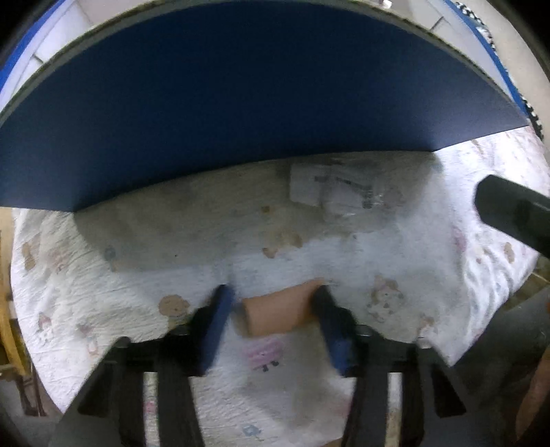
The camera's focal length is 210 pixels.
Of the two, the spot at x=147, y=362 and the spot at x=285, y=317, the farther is the spot at x=285, y=317.
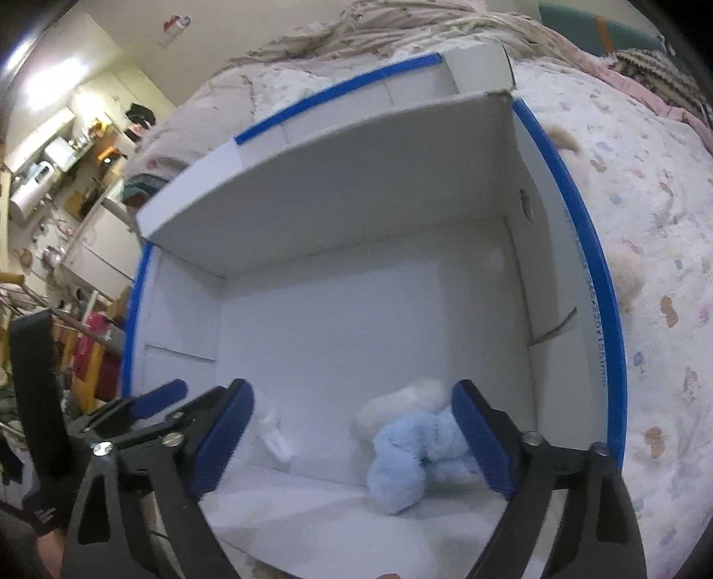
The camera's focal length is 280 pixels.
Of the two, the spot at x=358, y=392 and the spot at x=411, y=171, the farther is the spot at x=358, y=392.
